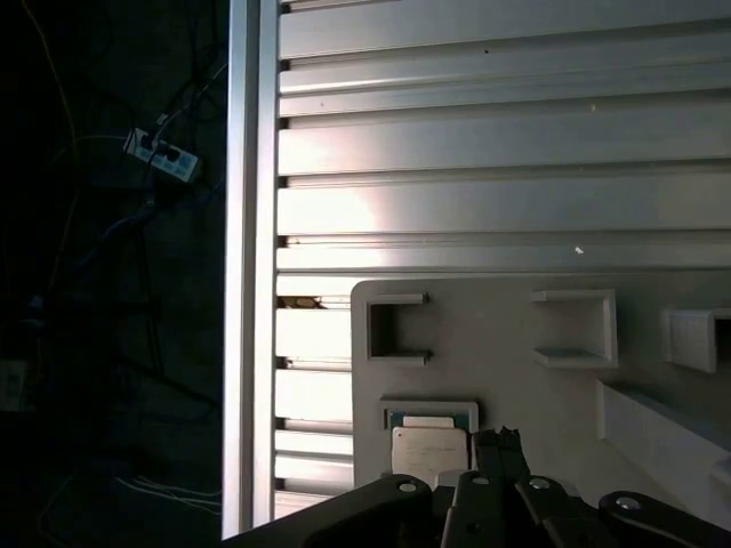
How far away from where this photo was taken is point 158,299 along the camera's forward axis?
4.299ft

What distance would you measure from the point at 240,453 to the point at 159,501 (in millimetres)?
1235

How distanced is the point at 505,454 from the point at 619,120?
213mm

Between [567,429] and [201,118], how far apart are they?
4.345 ft

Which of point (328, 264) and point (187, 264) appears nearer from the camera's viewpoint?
point (328, 264)

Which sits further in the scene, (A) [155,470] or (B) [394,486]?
(A) [155,470]

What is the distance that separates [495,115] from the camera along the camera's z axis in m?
0.267

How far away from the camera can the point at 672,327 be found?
9.36 inches

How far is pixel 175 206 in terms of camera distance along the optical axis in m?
1.308

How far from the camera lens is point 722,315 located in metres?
0.208

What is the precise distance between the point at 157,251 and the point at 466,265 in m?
1.242

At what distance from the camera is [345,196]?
0.944 ft

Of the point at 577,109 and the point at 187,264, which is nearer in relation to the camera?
the point at 577,109

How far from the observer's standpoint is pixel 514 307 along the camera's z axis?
0.257 meters

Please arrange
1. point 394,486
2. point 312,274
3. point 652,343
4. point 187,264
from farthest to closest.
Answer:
point 187,264 > point 312,274 > point 652,343 > point 394,486

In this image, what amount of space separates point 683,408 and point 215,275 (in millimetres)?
1191

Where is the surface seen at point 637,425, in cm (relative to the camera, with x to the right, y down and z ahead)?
(12.4, 6.4, 20.2)

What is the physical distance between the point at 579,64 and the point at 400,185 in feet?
0.401

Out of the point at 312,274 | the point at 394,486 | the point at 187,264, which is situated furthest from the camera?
the point at 187,264

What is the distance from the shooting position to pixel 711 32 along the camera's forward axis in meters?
0.241

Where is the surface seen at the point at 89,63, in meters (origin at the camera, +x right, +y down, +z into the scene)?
(-0.859, -0.689, 1.405)

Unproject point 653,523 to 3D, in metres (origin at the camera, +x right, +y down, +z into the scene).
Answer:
(0.058, 0.048, 0.090)

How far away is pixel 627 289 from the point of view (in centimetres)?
24.7
